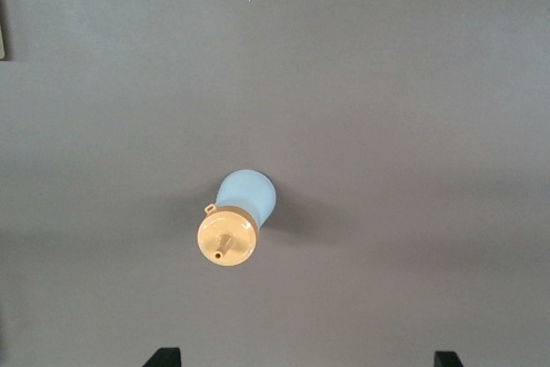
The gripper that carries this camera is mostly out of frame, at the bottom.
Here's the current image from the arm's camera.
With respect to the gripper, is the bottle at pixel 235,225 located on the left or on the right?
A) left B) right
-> A
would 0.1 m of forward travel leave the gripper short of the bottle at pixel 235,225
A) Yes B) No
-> A
